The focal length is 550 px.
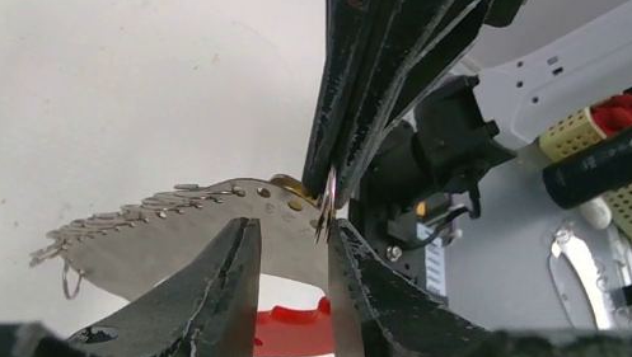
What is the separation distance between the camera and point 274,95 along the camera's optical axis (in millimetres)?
540

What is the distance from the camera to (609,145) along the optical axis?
746 mm

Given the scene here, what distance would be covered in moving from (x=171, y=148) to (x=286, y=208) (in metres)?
0.305

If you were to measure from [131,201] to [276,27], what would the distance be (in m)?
0.278

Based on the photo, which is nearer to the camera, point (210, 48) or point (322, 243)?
point (322, 243)

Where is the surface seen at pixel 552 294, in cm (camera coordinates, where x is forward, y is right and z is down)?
(69.8, 29.3, 14.4)

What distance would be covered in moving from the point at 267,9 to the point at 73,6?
218 millimetres

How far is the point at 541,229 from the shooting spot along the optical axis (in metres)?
0.752

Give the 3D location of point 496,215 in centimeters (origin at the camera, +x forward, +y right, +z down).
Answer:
(69.7, 22.4, 4.6)

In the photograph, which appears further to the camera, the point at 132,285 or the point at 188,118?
the point at 188,118

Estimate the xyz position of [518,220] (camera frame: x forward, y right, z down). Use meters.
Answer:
(0.723, 0.260, 0.054)

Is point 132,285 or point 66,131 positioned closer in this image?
point 132,285

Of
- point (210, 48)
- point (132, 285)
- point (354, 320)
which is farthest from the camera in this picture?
point (210, 48)

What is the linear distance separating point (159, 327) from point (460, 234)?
587 mm

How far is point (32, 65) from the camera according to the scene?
394mm

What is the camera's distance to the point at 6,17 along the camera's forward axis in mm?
399

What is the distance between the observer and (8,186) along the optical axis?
0.348 meters

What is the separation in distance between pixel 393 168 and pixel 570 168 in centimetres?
35.9

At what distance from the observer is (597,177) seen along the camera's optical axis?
759mm

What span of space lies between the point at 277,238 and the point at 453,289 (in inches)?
17.99

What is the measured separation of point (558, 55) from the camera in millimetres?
419

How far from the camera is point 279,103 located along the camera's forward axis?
540 millimetres

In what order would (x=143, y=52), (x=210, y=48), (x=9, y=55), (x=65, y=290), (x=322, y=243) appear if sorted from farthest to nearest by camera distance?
(x=210, y=48), (x=143, y=52), (x=9, y=55), (x=65, y=290), (x=322, y=243)
